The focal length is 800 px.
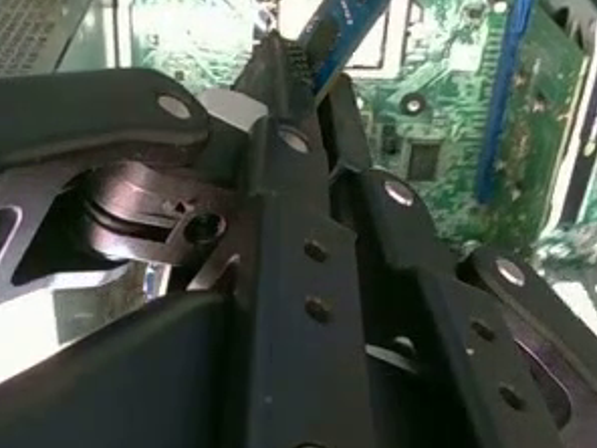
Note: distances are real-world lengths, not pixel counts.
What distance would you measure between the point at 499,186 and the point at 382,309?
0.261 meters

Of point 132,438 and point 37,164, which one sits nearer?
point 132,438

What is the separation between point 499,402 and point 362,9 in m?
0.091

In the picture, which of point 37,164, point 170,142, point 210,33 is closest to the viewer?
point 37,164

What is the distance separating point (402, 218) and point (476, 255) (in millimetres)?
13

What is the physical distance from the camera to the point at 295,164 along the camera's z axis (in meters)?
0.125

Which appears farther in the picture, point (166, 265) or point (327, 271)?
point (166, 265)

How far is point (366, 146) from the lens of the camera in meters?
0.146

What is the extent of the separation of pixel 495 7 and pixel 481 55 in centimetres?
2.3

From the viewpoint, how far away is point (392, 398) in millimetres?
94

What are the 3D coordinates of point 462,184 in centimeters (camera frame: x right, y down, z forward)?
(7.8, -1.9, 38.8)

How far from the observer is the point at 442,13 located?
1.100ft

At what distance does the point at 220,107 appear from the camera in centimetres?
13.5

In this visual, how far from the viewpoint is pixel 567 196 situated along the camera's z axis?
31.0 cm

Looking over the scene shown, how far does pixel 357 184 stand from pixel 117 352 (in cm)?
6.7

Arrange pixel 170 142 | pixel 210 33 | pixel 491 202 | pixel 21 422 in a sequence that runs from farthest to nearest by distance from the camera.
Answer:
pixel 491 202 > pixel 210 33 > pixel 170 142 > pixel 21 422

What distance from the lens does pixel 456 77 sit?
1.163 feet

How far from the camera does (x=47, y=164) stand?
9.4 cm

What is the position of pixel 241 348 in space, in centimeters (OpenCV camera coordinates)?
(-0.6, 1.2, 8.1)

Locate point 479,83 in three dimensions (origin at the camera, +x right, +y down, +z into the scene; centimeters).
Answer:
(8.0, -6.2, 35.7)

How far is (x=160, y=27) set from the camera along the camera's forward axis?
33.3 cm
